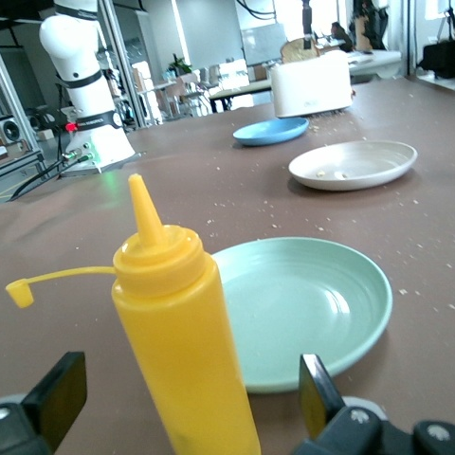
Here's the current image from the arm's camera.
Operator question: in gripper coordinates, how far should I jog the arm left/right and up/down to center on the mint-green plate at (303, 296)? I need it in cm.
right 9 cm; down 2 cm
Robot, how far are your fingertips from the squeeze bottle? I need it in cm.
around 4 cm
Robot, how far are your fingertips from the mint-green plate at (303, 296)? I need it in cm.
around 19 cm
